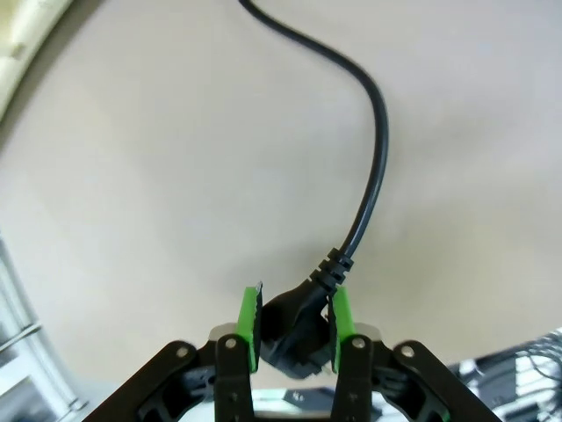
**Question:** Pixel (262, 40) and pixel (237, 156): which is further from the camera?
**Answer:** Pixel (237, 156).

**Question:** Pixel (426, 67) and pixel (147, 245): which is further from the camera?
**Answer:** Pixel (147, 245).

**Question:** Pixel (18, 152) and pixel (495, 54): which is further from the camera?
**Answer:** Pixel (18, 152).

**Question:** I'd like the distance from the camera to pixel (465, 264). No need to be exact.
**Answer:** ~178 mm.

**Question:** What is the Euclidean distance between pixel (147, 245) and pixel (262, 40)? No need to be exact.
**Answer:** ~198 mm.

